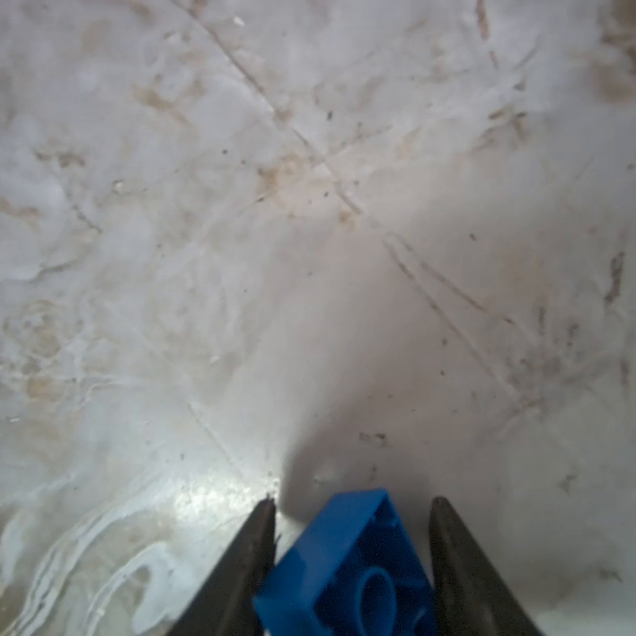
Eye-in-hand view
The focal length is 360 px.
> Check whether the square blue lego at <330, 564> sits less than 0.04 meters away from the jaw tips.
Yes.
